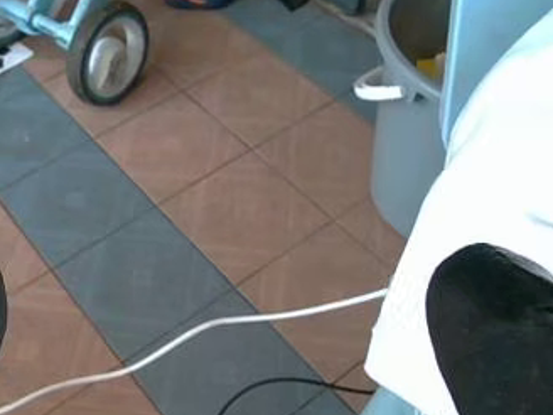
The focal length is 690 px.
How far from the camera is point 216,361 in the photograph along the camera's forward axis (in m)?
0.880

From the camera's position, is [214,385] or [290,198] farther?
[290,198]

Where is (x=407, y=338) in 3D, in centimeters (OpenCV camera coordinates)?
(5.1, 5.2, 27.8)

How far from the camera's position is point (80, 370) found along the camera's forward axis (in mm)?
859

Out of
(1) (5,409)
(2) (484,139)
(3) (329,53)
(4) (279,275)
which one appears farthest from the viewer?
(3) (329,53)

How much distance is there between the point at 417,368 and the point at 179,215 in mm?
771

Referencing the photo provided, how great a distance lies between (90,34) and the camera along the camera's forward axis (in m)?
1.039

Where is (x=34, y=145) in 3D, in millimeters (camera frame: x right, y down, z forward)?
(-401, -103, 1093)

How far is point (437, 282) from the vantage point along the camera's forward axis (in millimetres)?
105

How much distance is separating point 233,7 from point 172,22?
120mm

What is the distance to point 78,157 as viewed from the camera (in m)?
1.080

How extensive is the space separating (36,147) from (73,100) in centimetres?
11.8

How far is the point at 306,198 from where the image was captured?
104.9 cm

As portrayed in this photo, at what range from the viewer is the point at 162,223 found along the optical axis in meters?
1.008

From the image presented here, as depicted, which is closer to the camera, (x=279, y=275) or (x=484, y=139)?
(x=484, y=139)

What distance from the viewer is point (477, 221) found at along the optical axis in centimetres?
26.2

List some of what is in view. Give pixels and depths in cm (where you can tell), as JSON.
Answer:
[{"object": "white cable", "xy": [184, 338]}, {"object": "grey bucket", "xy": [410, 97], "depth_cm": 79.8}]

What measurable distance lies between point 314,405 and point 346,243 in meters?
0.251
